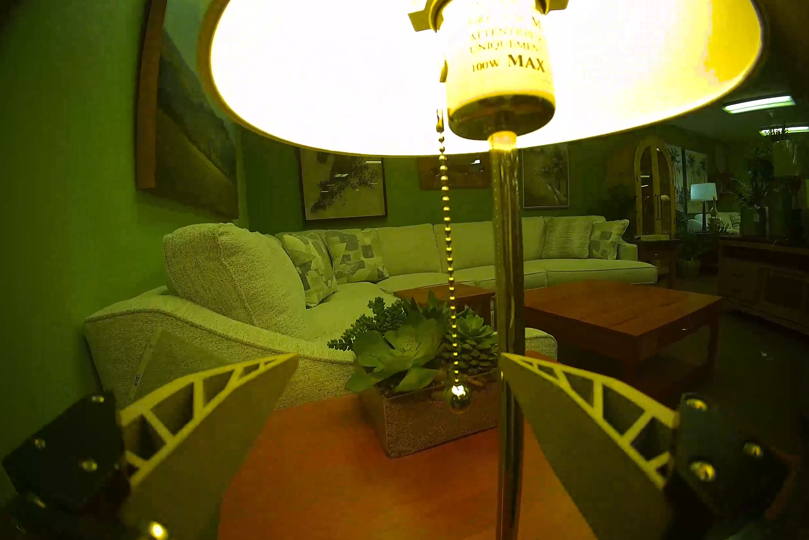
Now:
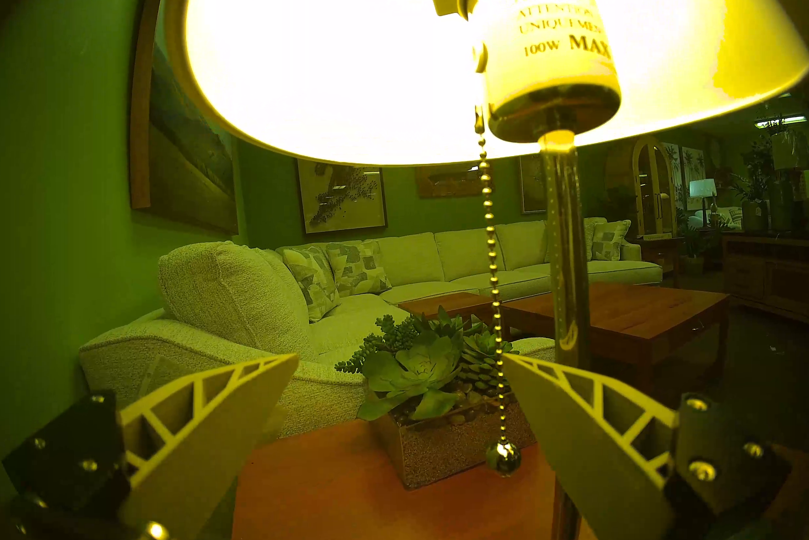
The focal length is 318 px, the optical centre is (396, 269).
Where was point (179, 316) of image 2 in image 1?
[181, 292]
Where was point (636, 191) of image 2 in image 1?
[637, 192]
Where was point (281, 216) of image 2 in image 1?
[282, 202]
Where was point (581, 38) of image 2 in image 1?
[518, 57]
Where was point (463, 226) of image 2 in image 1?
[462, 219]
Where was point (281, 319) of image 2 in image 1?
[279, 299]
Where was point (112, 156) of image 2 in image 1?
[120, 138]
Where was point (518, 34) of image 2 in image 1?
[468, 53]
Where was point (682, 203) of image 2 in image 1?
[682, 206]
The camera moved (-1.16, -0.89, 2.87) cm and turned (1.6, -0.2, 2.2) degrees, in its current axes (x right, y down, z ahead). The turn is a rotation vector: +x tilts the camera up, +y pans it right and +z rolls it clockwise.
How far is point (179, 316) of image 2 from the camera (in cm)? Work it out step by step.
Same point in image 1: (181, 292)
Lens distortion: too large to triangulate
Depth by eye ~ 54.3 cm
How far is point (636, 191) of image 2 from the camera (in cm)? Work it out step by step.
Same point in image 1: (637, 192)
Lens distortion: too large to triangulate
Depth by eye ~ 342.9 cm
